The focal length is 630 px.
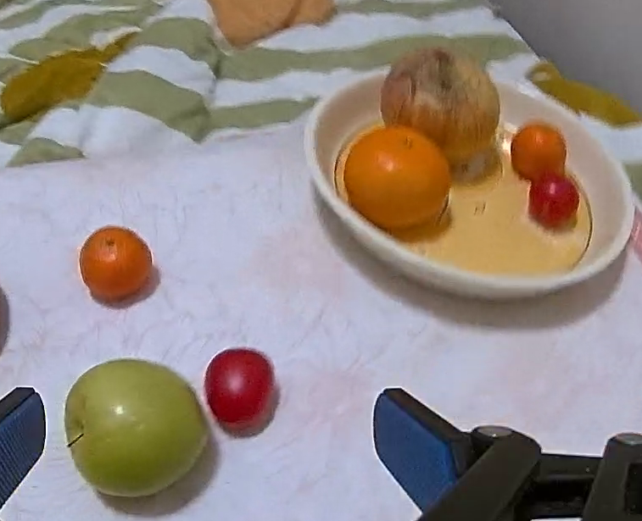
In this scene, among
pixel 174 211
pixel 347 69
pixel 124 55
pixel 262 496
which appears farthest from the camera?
pixel 347 69

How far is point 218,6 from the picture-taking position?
85.5cm

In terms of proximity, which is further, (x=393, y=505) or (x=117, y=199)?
(x=117, y=199)

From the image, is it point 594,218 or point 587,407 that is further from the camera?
point 594,218

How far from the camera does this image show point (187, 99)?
0.72 meters

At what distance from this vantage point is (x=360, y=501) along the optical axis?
9.77 inches

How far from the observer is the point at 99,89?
0.67 meters

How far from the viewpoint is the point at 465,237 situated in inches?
13.90

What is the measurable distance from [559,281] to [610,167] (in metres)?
0.12

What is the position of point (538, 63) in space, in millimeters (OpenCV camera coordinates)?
(308, -265, 811)

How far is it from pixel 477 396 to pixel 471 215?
0.12 metres

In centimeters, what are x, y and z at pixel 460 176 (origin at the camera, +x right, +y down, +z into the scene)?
(8.9, -5.2, 39.1)

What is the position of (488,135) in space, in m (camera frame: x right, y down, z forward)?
(0.102, -0.074, 0.366)

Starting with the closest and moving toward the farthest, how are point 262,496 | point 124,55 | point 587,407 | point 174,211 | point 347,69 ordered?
point 262,496 → point 587,407 → point 174,211 → point 124,55 → point 347,69

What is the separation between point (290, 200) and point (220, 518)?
193 millimetres

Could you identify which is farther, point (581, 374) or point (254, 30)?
point (254, 30)

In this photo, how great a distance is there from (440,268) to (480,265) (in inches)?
2.20

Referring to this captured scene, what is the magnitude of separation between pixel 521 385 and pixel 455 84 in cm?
17.6

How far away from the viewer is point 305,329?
0.31 m

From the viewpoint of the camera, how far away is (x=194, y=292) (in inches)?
12.47

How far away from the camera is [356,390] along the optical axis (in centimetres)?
28.6

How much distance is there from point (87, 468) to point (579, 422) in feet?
0.73

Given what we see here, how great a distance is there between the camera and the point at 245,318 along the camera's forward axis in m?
0.31
